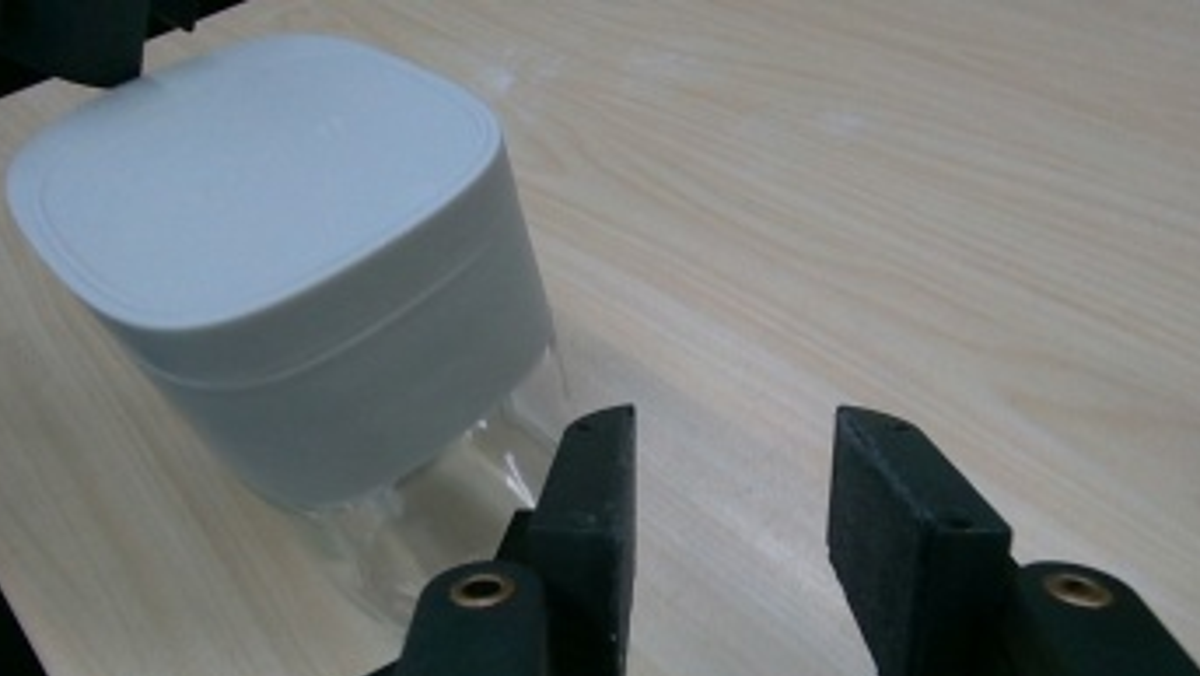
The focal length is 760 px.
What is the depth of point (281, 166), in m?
0.131
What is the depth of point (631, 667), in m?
0.189
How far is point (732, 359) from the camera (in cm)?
25.1
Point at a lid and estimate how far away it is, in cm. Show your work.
Position in the image: (267, 159)
Endpoints: (56, 273), (444, 78)
Size in pixels = sqrt((444 - 56)^2 + (273 - 78)^2) = 434 px
Actual size: about 7.3 cm
Distance from the camera = focal length * actual size / size in pixels = 760 * 7.3 / 434 = 12.8 cm
